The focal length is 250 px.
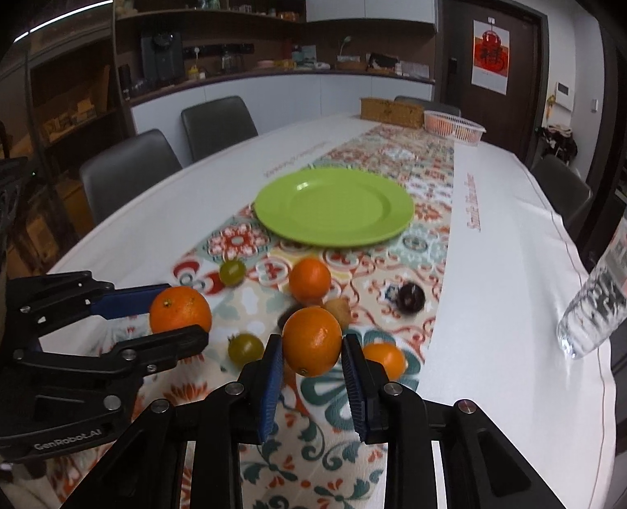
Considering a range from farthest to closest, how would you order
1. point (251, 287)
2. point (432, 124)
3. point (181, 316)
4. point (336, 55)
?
point (336, 55) > point (432, 124) > point (251, 287) > point (181, 316)

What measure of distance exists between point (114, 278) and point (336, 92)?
2.06m

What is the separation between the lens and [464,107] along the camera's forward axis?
5.472ft

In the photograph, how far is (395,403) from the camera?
0.212 ft

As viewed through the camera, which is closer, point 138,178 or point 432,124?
point 138,178

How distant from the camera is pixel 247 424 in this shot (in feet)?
0.20

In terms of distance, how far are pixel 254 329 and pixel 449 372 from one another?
0.557 ft

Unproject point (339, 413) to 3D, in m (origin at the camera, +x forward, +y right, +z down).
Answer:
(0.151, 0.019, 0.111)

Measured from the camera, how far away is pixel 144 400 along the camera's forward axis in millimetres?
149

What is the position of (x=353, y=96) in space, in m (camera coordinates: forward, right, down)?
(1.720, 0.314, -1.274)

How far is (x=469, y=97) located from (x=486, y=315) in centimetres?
233.5

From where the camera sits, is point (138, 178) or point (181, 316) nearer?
point (181, 316)

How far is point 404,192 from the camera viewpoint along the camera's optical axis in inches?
14.05

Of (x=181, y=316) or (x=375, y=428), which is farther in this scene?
(x=181, y=316)

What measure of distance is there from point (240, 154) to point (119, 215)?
0.34 meters

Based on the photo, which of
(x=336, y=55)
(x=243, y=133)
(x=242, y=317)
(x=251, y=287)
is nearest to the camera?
(x=242, y=317)

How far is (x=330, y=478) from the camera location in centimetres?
11.4

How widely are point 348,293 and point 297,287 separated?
5.4cm

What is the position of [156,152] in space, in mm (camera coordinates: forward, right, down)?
(755, -580, -391)

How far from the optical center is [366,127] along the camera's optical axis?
828 millimetres

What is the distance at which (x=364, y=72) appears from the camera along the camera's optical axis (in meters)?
1.57

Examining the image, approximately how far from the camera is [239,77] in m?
1.09

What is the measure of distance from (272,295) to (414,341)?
138 mm
